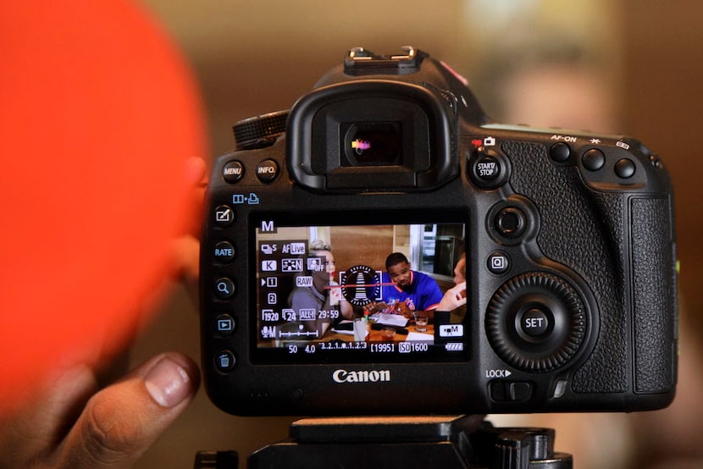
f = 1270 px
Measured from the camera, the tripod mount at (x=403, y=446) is 15.5 in away.
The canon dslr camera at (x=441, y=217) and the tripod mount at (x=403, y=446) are 2.9 in apart.
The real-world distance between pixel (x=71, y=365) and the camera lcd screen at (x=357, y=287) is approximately 5.4 in.
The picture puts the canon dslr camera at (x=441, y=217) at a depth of 16.1 in.
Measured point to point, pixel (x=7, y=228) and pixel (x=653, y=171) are 11.7 in apart.
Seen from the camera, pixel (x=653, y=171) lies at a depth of 16.2 in.
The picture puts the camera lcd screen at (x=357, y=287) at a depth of 16.1 in.
